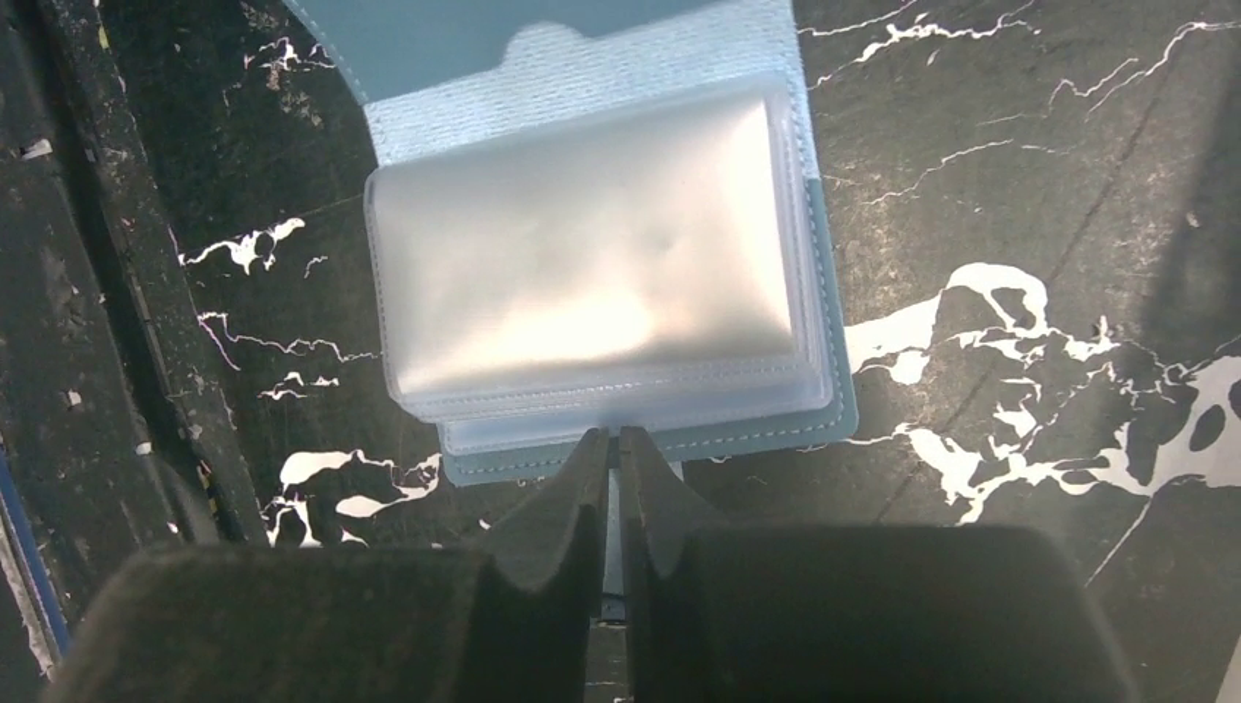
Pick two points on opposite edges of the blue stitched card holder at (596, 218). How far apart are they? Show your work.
Real size: about 10.1 cm
Edge pixels: (372, 250), (819, 180)
Apparent size = sqrt((819 - 372)^2 + (250 - 180)^2) = 452 px
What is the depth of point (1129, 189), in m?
0.126
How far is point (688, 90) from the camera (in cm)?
13.9
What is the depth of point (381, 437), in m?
0.176
